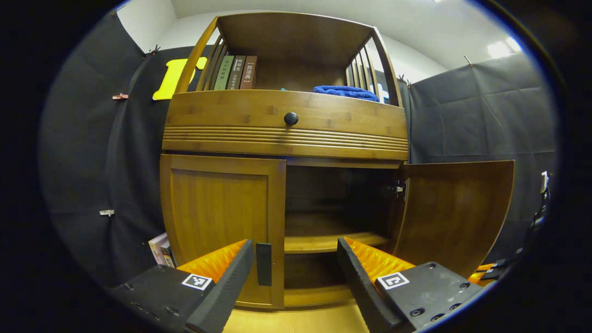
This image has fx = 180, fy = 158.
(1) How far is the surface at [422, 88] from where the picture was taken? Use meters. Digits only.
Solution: 0.891
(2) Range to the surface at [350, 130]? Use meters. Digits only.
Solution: 0.341
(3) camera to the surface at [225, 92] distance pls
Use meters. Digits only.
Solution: 0.323
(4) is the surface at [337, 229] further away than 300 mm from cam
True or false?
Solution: True.
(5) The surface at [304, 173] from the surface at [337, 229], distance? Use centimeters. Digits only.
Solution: 31.5
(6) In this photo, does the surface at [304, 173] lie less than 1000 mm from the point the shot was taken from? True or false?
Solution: True.
